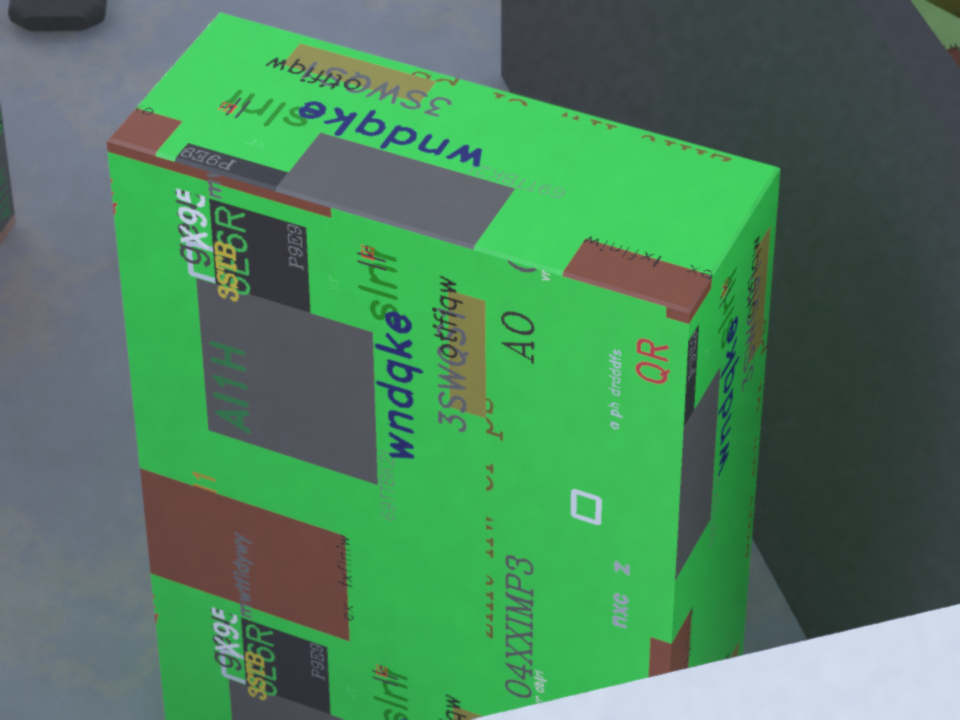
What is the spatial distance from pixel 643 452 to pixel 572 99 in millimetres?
311

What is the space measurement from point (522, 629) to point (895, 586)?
0.10 meters

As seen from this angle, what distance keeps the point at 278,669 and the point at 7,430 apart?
0.553ft

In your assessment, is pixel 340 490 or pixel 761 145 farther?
pixel 761 145

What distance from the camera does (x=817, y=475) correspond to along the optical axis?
0.89 meters

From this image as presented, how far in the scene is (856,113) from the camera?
79.8cm

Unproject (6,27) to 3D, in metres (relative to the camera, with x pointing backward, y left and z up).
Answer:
(-1.145, 0.168, 0.118)

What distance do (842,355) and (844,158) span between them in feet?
0.20

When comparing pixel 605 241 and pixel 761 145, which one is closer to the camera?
pixel 605 241

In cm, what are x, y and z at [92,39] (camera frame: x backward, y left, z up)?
(-113.9, 13.7, 11.3)

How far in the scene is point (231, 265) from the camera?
0.77 m

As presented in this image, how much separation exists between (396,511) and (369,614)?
0.137 ft

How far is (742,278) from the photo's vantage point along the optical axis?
750 mm

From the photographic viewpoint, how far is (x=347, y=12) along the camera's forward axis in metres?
1.15

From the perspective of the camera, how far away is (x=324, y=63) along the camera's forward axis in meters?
0.78

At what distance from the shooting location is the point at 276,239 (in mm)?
758

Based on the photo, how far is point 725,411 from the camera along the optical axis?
77.1 centimetres

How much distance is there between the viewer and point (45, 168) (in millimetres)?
1085

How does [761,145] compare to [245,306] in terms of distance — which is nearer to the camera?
[245,306]

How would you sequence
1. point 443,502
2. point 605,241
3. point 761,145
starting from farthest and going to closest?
point 761,145, point 443,502, point 605,241

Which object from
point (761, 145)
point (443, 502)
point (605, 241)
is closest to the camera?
point (605, 241)

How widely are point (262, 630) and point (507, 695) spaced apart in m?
0.07

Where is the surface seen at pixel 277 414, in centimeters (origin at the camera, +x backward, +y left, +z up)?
(-79.7, 5.0, -1.3)
